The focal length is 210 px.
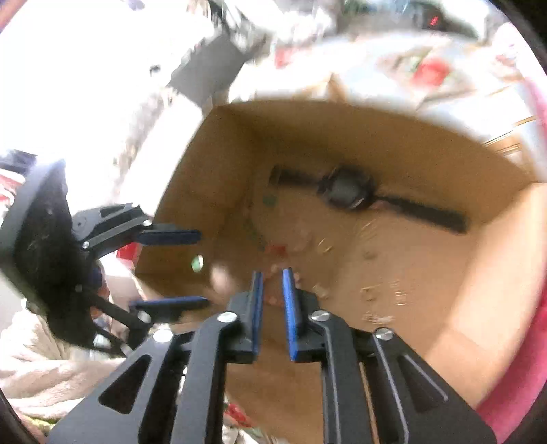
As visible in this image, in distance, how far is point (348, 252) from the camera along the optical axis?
20.5 cm

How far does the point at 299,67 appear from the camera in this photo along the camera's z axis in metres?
0.310

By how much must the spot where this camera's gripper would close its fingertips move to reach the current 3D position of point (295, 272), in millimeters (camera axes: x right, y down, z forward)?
(26, 15, 99)

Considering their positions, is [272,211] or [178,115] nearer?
[272,211]

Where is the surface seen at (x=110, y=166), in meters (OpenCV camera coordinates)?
(-1.781, -0.657, 1.760)

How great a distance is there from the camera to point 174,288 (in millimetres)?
210

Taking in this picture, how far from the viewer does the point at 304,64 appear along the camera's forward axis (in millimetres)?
307

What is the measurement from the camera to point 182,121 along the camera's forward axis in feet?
4.911

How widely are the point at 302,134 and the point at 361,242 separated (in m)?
0.130

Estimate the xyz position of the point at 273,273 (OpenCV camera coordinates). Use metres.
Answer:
(0.003, 0.055, 0.238)

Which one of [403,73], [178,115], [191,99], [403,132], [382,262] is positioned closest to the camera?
[403,132]

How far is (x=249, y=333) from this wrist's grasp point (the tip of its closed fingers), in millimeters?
60

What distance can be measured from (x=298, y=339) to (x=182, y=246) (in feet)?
0.668

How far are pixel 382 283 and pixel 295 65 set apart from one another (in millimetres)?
395

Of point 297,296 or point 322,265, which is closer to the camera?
point 297,296

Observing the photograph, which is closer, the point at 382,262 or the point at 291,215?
the point at 382,262

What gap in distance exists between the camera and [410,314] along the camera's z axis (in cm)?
15.7

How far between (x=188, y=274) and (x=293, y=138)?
0.703 ft

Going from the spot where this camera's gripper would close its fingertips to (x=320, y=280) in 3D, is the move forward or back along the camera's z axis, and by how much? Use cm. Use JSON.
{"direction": "forward", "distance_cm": 8.4}

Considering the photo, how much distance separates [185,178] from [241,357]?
0.187m

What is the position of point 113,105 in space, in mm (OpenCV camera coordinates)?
(-1672, -1275, 1478)

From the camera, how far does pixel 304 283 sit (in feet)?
0.724

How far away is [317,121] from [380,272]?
0.508 feet

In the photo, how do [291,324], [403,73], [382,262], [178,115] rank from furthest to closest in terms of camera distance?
[178,115]
[403,73]
[382,262]
[291,324]

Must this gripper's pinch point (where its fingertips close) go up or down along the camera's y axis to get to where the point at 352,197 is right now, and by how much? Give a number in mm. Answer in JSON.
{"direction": "up", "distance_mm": 66}

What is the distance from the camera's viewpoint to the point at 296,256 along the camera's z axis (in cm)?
23.1

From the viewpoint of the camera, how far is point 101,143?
1567 mm
